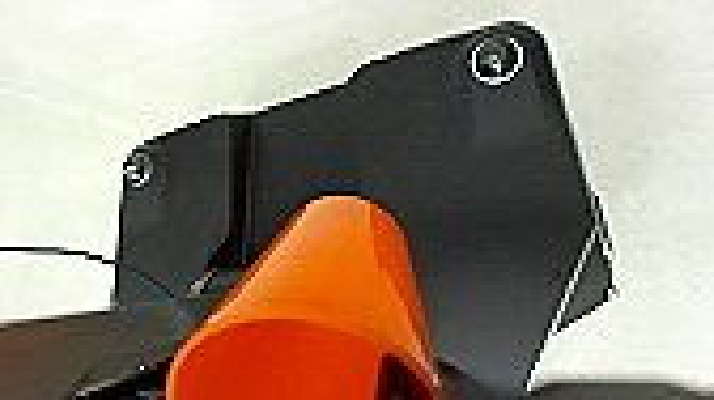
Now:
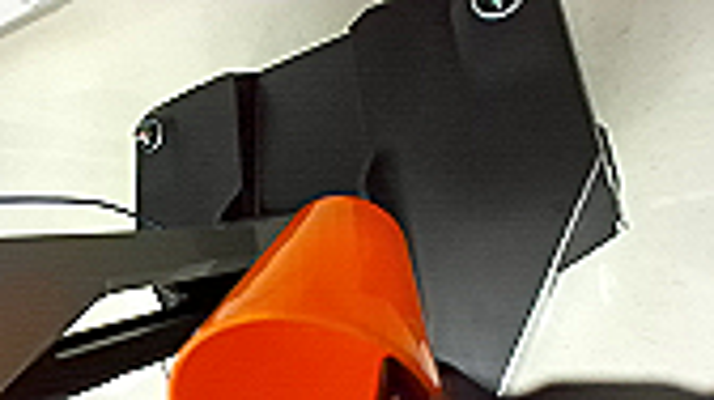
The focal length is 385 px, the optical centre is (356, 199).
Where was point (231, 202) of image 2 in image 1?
[221, 245]
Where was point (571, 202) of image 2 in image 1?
[571, 264]
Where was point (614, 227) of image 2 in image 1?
[605, 294]
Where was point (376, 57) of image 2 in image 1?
[375, 110]
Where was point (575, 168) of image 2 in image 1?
[572, 235]
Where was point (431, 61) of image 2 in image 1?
[429, 118]
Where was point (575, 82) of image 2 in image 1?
[571, 150]
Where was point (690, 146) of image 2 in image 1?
[675, 211]
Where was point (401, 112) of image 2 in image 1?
[398, 166]
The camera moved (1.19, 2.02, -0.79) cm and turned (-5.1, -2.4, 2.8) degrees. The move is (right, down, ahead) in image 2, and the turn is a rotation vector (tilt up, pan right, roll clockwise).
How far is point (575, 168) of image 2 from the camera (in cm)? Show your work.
Match in image 1: (572, 235)
Lens distortion: small
Without the rotation = (572, 235) rotated by (5.1, 2.4, -2.8) degrees = (594, 190)
Parallax in y = 190 - 168 = 22 px
Pixels from centre = 190 - 199 = -9 px
Depth = (focal length * move down - pixels from centre * move ahead) / parallax = (385 * 2.02 - (-9) * (-0.79)) / 22 = (777.7 - 7.11) / 22 = 770.59 / 22 = 35.0 cm
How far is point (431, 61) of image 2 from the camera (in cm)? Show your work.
Match in image 1: (429, 118)
Lens distortion: small
Without the rotation = (429, 118) rotated by (5.1, 2.4, -2.8) degrees = (443, 77)
Parallax in y = 77 - 61 = 16 px
Pixels from centre = 77 - 199 = -122 px
Depth = (focal length * move down - pixels from centre * move ahead) / parallax = (385 * 2.02 - (-122) * (-0.79)) / 16 = (777.7 - 96.38) / 16 = 681.32 / 16 = 42.6 cm
